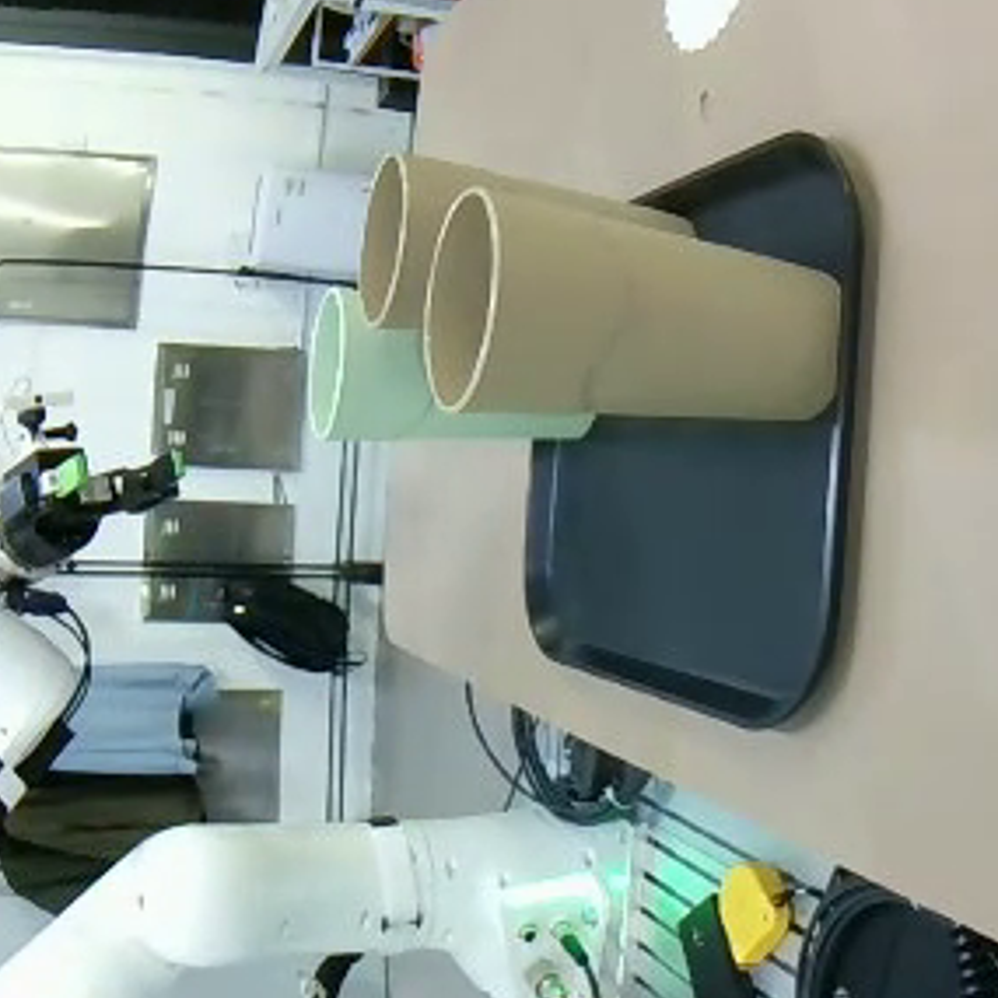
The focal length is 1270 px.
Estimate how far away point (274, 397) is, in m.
4.18
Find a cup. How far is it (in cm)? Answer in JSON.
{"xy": [565, 309], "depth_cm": 44.0}
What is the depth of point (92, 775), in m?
3.90
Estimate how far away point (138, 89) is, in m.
3.80
